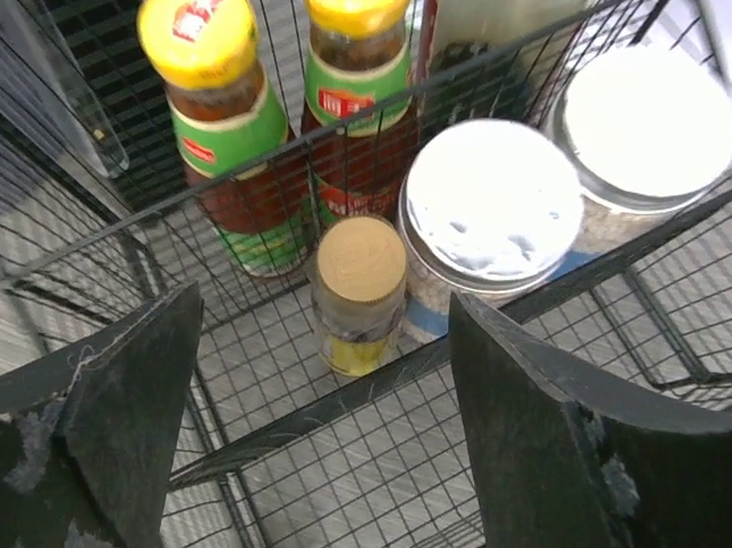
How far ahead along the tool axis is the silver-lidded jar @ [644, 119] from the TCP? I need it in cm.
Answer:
That'd be 6.7 cm.
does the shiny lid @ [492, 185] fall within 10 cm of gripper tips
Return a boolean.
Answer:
true
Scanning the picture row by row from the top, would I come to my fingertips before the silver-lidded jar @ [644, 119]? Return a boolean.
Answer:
False.
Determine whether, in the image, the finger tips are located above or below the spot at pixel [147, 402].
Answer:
In the image, the finger tips are above the spot at pixel [147, 402].
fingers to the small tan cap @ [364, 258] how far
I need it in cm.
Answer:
I'd put it at 3.1 cm.
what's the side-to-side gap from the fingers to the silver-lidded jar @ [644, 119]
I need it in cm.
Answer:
I'd say 10.5 cm right.
